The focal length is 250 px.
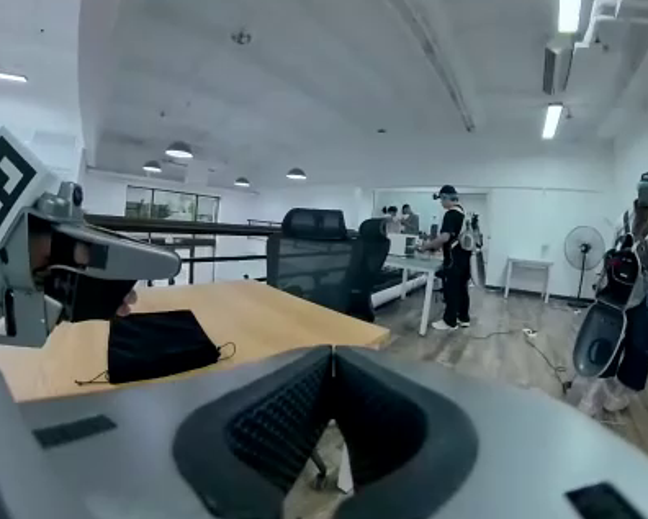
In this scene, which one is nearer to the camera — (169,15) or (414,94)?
(169,15)

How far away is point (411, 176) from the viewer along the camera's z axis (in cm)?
505.0

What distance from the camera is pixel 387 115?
433.4 cm

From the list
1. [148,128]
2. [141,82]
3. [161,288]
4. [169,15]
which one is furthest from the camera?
[148,128]

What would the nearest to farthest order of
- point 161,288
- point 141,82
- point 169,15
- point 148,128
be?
point 161,288
point 169,15
point 141,82
point 148,128

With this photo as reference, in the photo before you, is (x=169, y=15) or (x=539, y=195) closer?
(x=169, y=15)

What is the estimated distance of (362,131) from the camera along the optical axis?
5.182m

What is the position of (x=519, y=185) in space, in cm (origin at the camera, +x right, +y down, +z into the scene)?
(367.2, -128.6, 372.4)

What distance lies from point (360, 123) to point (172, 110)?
4031 millimetres

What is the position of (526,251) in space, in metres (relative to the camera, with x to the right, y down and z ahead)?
(3.654, -0.044, 3.715)

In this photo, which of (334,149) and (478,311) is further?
(334,149)

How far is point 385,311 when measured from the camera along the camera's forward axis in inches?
118.97

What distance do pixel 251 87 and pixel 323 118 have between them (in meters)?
1.655

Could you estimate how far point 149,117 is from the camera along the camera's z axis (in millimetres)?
4282

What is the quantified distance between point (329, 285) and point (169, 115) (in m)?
5.523

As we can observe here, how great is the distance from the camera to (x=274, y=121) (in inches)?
190.44

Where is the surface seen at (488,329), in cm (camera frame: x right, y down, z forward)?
(182.5, 84.2, 245.7)

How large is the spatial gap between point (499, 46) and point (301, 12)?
242.6cm

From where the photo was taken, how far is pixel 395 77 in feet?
10.150

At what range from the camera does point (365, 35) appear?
2.309m

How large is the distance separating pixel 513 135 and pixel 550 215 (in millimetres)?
1740

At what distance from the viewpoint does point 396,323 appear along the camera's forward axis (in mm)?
2691

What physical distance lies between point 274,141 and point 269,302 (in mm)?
5843
